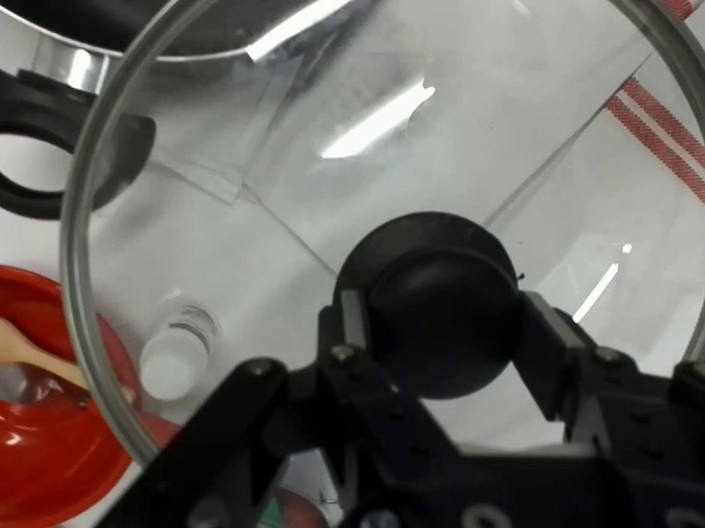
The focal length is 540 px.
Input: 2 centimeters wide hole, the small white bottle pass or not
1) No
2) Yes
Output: 1) No
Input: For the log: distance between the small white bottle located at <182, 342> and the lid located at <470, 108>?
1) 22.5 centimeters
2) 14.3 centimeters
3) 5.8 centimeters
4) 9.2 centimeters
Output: 1) 22.5 centimeters
